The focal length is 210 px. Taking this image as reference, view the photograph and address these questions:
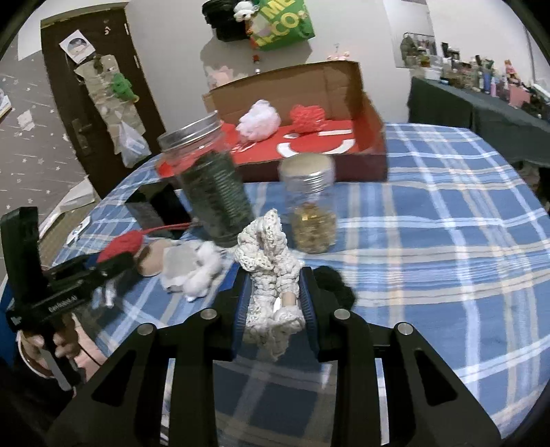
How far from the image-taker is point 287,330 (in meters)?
0.09

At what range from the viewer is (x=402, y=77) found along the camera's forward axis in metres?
0.85

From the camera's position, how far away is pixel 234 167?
0.616 feet

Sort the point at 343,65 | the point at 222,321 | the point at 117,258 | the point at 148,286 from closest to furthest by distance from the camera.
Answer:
the point at 222,321 < the point at 117,258 < the point at 148,286 < the point at 343,65

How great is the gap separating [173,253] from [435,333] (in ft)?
0.81

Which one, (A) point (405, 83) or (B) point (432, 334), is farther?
(A) point (405, 83)

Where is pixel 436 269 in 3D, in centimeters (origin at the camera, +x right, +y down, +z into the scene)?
(13.2, 4.0, 13.1)

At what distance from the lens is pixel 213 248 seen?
20.2 centimetres

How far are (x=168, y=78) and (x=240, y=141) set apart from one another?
1.37 m

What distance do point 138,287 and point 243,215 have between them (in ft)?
0.50

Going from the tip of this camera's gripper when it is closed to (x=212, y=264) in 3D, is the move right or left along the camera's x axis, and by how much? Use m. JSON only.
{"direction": "left", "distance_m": 0.054}

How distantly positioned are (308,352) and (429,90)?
1.13 metres

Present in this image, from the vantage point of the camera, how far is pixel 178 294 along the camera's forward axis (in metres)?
0.18

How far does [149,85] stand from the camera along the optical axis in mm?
1264

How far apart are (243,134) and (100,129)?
1.27 m

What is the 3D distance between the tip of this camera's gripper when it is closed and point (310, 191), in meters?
0.06

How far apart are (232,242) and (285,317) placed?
0.431 ft

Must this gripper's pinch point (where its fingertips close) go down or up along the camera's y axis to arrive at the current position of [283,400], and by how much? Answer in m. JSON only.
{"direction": "down", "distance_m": 0.077}

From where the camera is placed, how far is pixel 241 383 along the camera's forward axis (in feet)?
0.37

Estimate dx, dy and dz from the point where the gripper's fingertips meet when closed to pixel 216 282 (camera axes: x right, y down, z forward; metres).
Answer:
(-0.054, 0.022, 0.056)

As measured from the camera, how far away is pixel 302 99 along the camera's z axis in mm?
417

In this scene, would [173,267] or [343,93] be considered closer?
[173,267]

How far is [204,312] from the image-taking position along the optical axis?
0.250 feet

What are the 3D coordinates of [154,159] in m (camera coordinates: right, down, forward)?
(-0.406, -0.206, 0.624)

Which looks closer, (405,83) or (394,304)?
(394,304)

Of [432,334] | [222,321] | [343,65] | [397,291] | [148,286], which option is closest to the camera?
[222,321]

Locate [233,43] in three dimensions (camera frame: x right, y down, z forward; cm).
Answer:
(-24.3, -109.4, 96.7)
